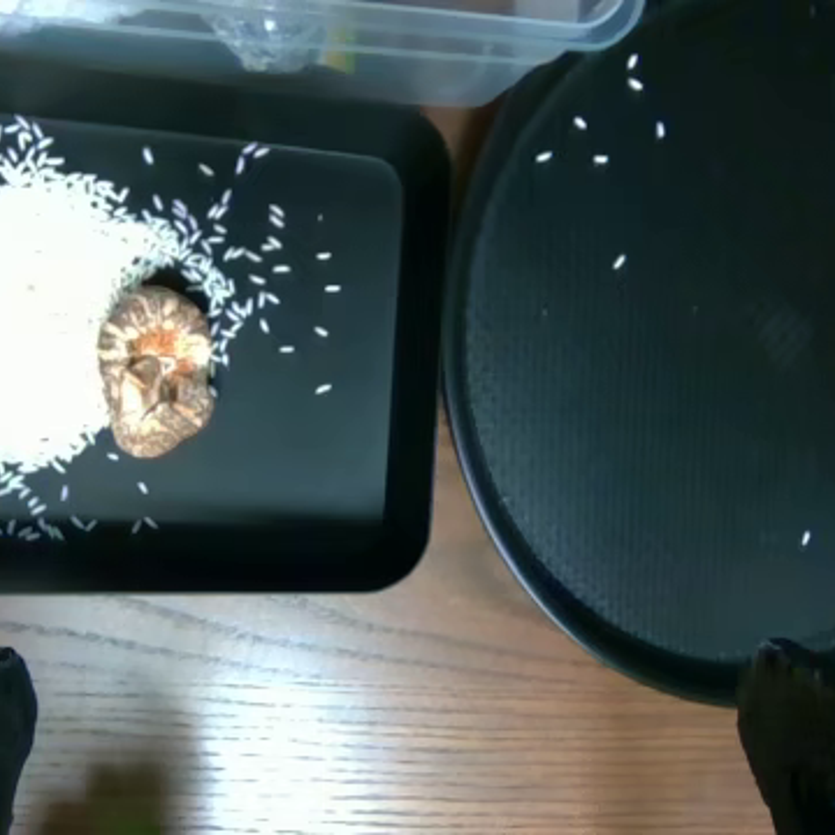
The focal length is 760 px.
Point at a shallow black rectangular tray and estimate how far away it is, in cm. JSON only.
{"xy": [293, 495], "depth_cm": 32.4}
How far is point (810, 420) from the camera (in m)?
0.375
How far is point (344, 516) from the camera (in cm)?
33.0
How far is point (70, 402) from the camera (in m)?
0.299
